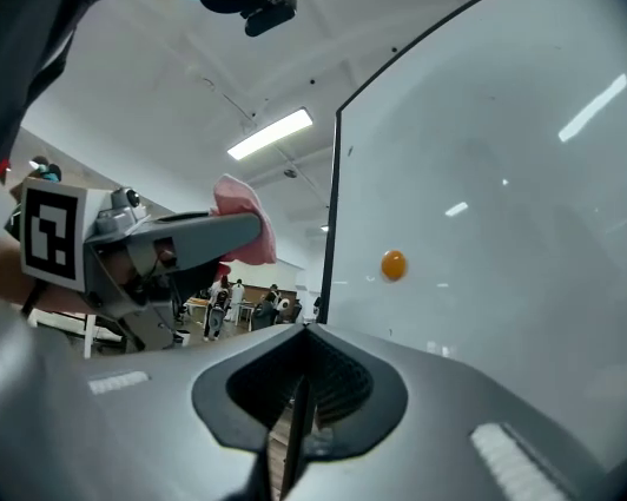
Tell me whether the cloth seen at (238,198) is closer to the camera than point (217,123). yep
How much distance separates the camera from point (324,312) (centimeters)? 26.2 centimeters
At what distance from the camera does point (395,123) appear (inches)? 9.2 inches
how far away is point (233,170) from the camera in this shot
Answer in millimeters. 3306 millimeters
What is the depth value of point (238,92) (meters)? 1.846 meters
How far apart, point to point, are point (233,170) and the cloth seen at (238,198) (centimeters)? 389.7 centimeters
